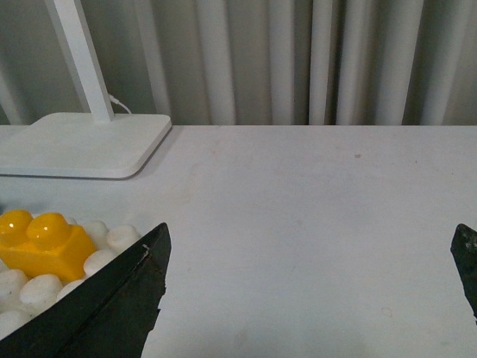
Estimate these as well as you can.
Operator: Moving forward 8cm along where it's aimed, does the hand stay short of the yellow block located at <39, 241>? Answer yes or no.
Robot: Yes.
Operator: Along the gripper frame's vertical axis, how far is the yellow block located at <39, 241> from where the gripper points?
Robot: Down 11.6cm.
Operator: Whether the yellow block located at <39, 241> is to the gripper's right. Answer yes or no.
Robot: No.
